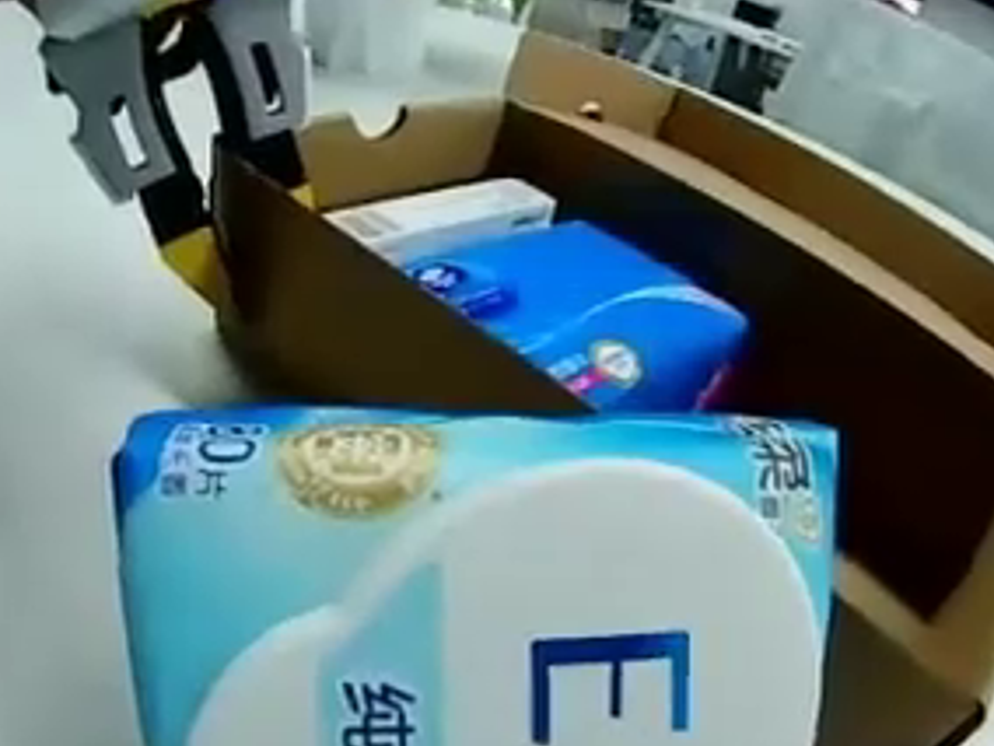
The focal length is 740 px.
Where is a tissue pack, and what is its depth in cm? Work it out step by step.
Location: (582, 302)
Opposite edges: (478, 246), (709, 384)
Span in pixels = √((709 − 478)² + (384 − 246)²) = 269 px
Physical span ≈ 9.7 cm
Depth = focal length × physical span ÷ span in pixels = 740 × 9.7 ÷ 269 = 26.7 cm
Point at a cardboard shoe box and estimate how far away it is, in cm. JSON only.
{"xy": [960, 390], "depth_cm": 21.4}
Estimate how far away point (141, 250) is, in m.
0.354
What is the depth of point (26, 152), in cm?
44.8
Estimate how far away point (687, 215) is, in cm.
27.7
